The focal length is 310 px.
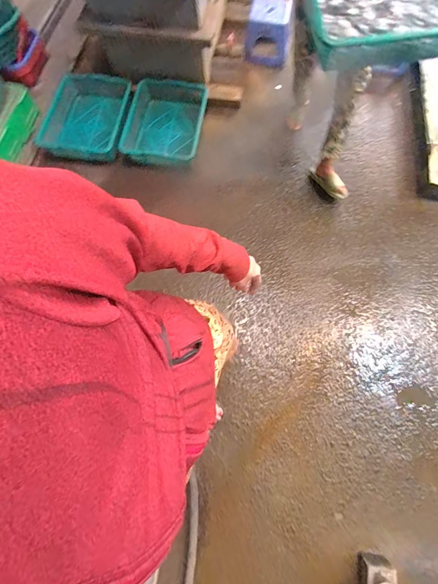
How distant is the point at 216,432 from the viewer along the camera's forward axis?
1.309 meters

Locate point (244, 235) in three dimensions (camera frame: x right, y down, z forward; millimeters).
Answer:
(131, -282, 1479)

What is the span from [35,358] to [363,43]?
1.012m

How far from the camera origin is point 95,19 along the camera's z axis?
139.7 cm

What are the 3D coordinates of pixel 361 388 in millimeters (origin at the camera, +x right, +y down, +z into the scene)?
(589, 385, 1285)

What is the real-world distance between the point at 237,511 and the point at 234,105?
74.76 inches

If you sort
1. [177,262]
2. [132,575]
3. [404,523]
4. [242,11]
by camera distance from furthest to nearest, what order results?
[242,11], [404,523], [177,262], [132,575]

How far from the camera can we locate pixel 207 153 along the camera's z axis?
5.237ft

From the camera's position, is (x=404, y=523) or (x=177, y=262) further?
(x=404, y=523)

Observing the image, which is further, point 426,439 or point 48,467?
point 426,439

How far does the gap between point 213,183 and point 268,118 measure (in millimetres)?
532

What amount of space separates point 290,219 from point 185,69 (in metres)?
0.964

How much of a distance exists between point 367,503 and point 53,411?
141.4cm

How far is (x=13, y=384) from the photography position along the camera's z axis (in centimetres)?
11.4

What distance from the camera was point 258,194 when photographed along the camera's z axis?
1.531m

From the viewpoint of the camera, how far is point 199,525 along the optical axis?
1248 mm

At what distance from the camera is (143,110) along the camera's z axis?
160.5 cm

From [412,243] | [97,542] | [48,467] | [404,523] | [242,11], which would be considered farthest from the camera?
[242,11]

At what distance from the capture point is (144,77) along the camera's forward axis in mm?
1560

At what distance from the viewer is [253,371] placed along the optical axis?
52.13 inches

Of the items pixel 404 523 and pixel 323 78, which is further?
pixel 323 78

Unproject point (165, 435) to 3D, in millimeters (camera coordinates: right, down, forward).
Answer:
(-42, 116, 284)

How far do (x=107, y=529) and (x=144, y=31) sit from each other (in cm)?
184.2
